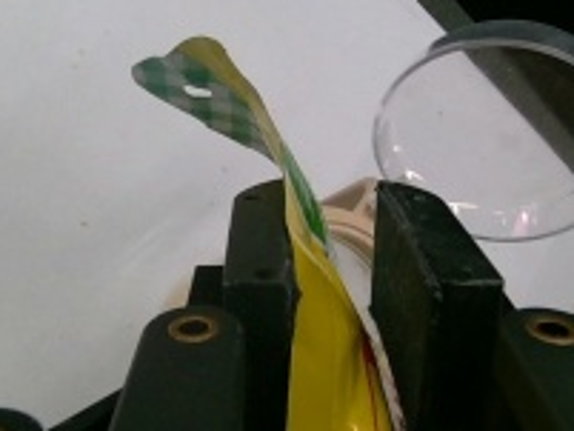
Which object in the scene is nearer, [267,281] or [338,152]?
[267,281]

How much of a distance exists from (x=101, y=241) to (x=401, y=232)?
211mm

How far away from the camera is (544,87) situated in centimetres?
19.4

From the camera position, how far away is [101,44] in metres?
0.308

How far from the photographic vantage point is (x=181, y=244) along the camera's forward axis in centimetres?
29.6

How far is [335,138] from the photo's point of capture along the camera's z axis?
0.365 metres

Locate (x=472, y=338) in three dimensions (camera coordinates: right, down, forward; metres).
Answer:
(0.023, 0.015, 0.078)

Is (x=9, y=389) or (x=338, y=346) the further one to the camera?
(x=9, y=389)

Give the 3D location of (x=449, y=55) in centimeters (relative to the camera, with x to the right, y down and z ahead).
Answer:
(5.0, -4.9, 19.3)

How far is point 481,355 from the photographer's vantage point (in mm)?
79

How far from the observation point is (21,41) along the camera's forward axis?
288mm

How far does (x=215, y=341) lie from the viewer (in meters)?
0.071

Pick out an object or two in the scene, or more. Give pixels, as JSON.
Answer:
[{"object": "clear round plastic bowl", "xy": [506, 132]}]

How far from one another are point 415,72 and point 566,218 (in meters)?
0.072

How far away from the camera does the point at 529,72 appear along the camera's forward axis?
0.192 meters

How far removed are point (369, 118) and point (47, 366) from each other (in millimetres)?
235

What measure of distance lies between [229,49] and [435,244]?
28.3 centimetres

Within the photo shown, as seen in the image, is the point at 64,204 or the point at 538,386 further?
the point at 64,204
